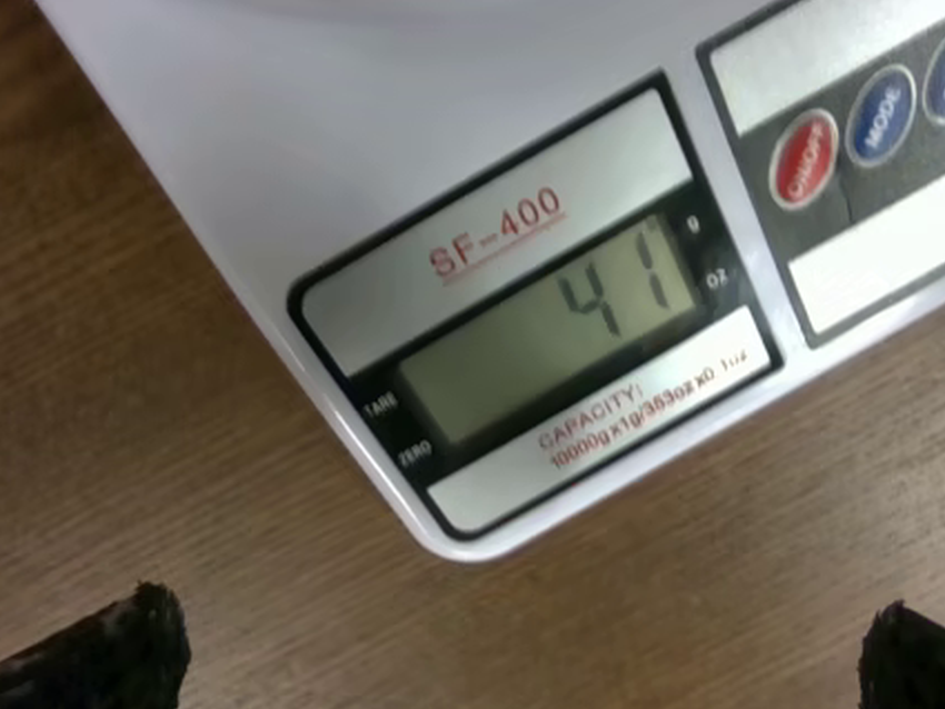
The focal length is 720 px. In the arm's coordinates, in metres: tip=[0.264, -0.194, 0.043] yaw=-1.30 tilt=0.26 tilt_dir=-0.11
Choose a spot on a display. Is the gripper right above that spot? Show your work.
Display: at (592, 307)
Spot straight below the gripper: (511, 527)
Gap right in the picture ≈ 0.013 m
Gap up in the picture ≈ 0.041 m
Picture right, in the arm's axes = (cos(yaw), sin(yaw)) = (cos(-1.30), sin(-1.30)) = (0.267, -0.964)
Picture up, in the arm's axes = (-sin(yaw), cos(yaw)) = (0.964, 0.267)
Move = gap right × picture right + gap up × picture up = 0.013 × (0.267, -0.964) + 0.041 × (0.964, 0.267) = (0.043, -0.002) m
Target = tip + move = (0.264, -0.194) + (0.043, -0.002) = (0.307, -0.196) m
Distance to move = √(0.043² + (-0.002)²) = 0.043 m
Lined up (within 0.02 m)? 0.043 ≥ 0.02, so no
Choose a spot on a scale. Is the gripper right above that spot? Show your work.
Scale: at (572, 205)
Spot straight below the gripper: (511, 527)
Gap right in the picture ≈ 0.010 m
Gap up in the picture ≈ 0.057 m
Picture right, in the arm's axes = (cos(yaw), sin(yaw)) = (cos(-1.30), sin(-1.30)) = (0.267, -0.964)
Picture up, in the arm's axes = (-sin(yaw), cos(yaw)) = (0.964, 0.267)
Move = gap right × picture right + gap up × picture up = 0.010 × (0.267, -0.964) + 0.057 × (0.964, 0.267) = (0.058, 0.006) m
Target = tip + move = (0.264, -0.194) + (0.058, 0.006) = (0.322, -0.188) m
Distance to move = √(0.058² + 0.006²) = 0.058 m
Lined up (within 0.02 m)? 0.058 ≥ 0.02, so no
